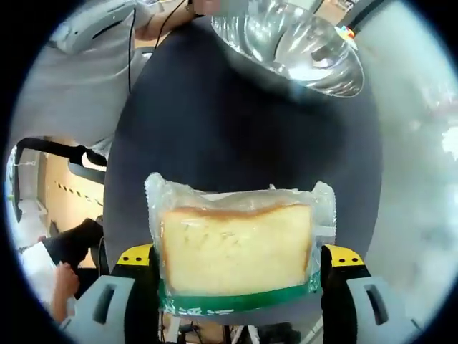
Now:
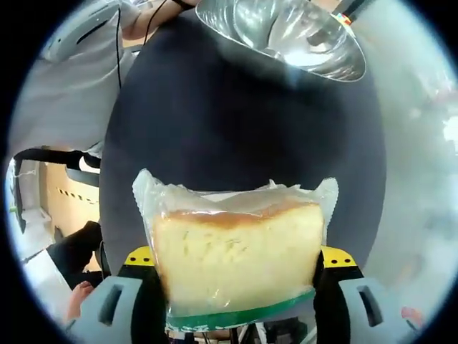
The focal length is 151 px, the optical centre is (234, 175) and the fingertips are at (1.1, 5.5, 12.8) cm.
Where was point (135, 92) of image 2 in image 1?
[146, 93]
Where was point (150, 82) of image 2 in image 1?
[161, 84]
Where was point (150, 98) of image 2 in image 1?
[161, 100]
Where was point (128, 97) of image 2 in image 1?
[139, 97]
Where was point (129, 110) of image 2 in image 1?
[140, 111]
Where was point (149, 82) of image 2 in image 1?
[160, 85]
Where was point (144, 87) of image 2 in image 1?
[154, 88]
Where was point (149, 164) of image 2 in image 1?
[158, 164]
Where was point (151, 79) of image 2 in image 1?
[162, 82]
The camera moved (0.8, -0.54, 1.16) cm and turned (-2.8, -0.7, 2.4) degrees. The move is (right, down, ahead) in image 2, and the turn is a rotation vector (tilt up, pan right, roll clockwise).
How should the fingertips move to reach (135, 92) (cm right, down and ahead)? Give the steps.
Same point in image 1: (146, 93)
Lens distortion: too large to triangulate
Depth by eye: about 17.7 cm
Right of the camera: about -16.0 cm
Down from the camera: about -13.5 cm
From the fingertips = (right, down, depth) - fingertips = (-16.0, -13.5, 17.7) - (1.1, 5.5, 12.8) = (-17.1, -19.0, 4.9) cm
Between the fingers? no
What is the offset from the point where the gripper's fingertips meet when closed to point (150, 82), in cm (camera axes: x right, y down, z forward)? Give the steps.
Same point in image 1: (161, 84)
Lens distortion: too large to triangulate
Depth by eye: about 17.9 cm
Right of the camera: about -13.4 cm
Down from the camera: about -14.9 cm
From the fingertips = (right, down, depth) - fingertips = (-13.4, -14.9, 17.9) - (1.1, 5.5, 12.8) = (-14.5, -20.4, 5.1) cm
Between the fingers? no
